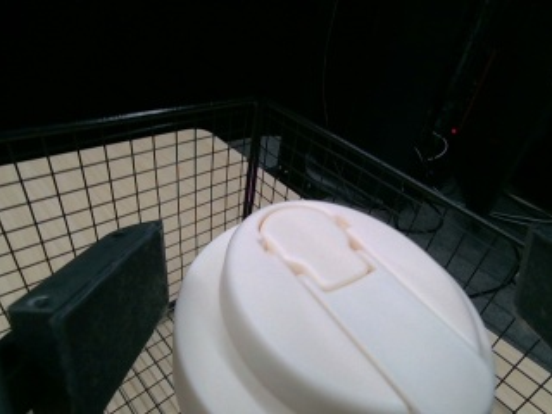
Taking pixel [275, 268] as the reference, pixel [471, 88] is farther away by 142.2 centimetres.
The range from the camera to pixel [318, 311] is 8.6 centimetres.
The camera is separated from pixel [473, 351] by 8.3 centimetres.
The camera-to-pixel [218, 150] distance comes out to 52.1 centimetres.
